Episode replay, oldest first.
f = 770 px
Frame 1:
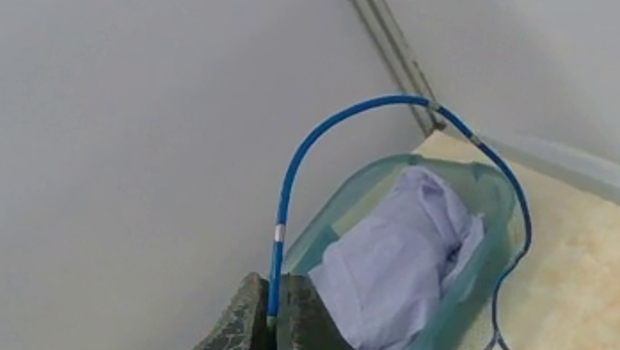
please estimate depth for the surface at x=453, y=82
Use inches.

42.1 inches

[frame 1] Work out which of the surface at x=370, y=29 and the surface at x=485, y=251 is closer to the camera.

the surface at x=485, y=251

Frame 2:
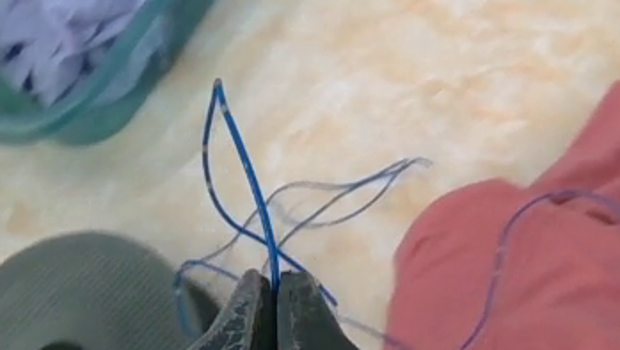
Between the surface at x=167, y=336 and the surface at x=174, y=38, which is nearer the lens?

the surface at x=167, y=336

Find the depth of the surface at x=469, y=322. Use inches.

16.4 inches

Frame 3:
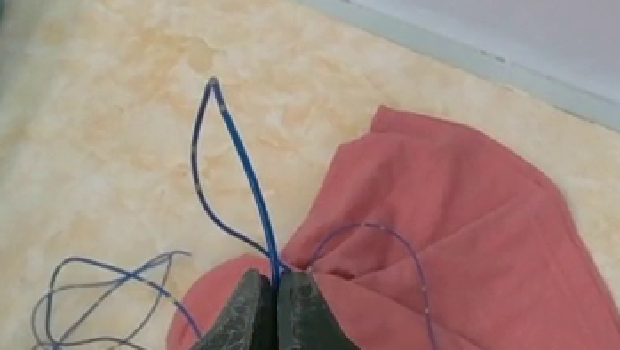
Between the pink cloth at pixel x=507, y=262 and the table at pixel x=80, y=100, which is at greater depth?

the table

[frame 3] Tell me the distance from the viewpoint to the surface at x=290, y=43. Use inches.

24.6 inches

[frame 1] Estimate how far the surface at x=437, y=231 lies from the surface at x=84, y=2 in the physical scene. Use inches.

19.0 inches

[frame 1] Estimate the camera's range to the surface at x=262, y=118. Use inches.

40.8 inches

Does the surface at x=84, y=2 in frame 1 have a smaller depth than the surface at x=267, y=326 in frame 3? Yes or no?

no

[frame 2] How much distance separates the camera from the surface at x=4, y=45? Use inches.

26.0 inches

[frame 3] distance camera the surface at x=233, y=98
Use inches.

23.9 inches

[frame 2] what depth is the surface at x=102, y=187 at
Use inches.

23.8 inches

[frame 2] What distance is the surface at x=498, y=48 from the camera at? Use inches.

21.8 inches

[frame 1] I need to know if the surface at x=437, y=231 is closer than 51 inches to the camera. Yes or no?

yes

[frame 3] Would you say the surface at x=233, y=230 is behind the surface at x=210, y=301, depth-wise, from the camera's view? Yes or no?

yes

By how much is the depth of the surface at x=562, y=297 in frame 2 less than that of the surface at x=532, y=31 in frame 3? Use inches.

6.8 inches

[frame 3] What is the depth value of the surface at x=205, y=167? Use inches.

22.9 inches

